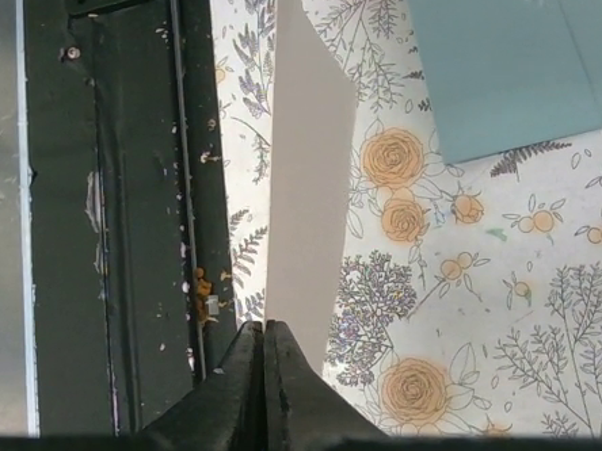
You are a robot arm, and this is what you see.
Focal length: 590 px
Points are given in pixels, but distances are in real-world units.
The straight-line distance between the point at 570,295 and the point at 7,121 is 417 mm.
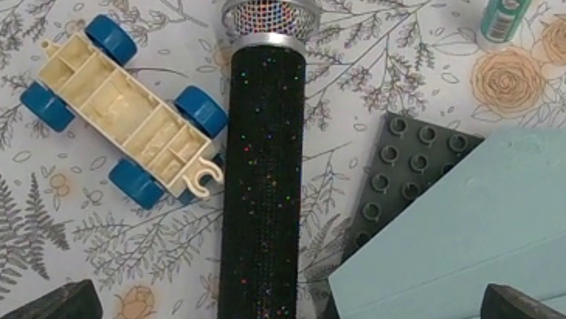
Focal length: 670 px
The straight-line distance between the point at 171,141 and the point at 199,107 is 21 mm.
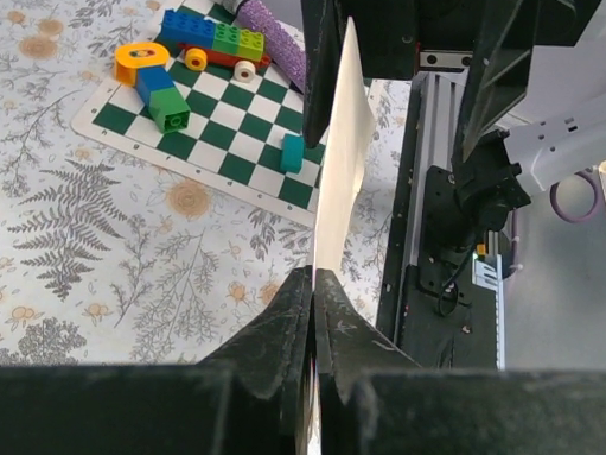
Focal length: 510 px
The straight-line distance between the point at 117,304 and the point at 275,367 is 436 mm.
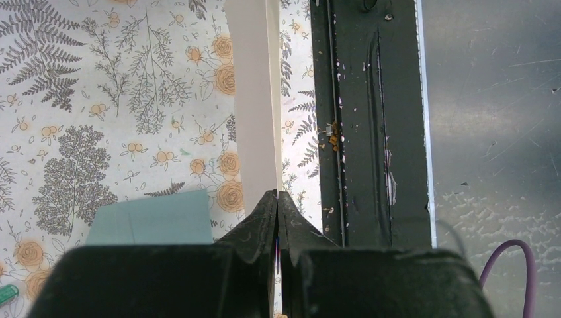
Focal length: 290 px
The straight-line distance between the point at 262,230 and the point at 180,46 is 330 mm.
